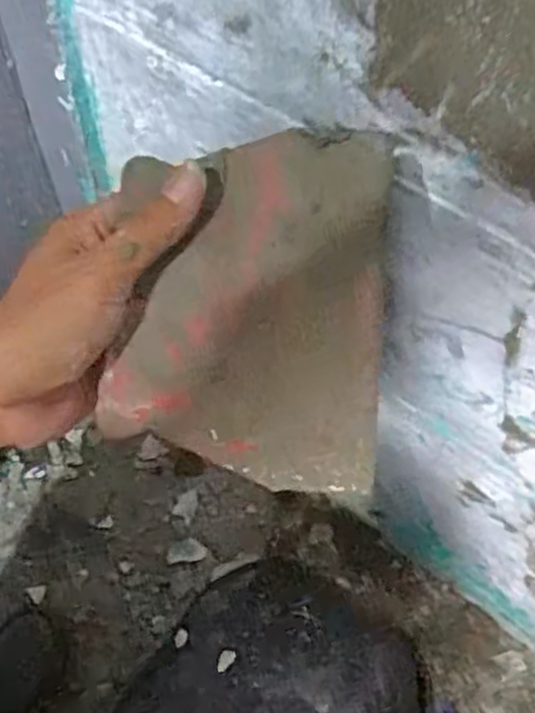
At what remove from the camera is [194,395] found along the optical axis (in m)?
0.351

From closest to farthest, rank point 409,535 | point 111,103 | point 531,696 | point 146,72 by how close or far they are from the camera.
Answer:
point 146,72
point 111,103
point 531,696
point 409,535

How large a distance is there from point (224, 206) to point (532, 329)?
0.192 m

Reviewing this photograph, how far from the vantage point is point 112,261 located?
1.118 feet

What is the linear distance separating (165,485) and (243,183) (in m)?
0.530

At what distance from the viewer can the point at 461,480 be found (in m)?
0.595

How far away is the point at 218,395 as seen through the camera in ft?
1.152

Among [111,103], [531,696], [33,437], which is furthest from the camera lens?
[531,696]

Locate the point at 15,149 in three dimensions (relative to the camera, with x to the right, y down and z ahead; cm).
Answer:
(-22.4, -18.3, 65.0)

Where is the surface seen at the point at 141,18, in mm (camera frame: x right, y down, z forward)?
(-84, -224, 492)

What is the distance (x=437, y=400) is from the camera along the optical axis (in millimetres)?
544

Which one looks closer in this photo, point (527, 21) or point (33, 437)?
point (527, 21)

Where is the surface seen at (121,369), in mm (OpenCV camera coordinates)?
(-70, 6, 352)

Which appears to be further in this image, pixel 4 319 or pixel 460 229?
pixel 460 229

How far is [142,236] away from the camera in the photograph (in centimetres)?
34.8

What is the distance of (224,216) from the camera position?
36.1cm

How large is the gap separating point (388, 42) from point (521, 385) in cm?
22.0

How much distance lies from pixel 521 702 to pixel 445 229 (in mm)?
497

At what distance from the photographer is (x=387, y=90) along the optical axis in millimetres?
384

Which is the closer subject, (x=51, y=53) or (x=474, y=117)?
(x=474, y=117)

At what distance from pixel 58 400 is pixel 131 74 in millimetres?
308

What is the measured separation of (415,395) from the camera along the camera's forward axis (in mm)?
562

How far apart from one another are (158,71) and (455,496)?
40.6cm
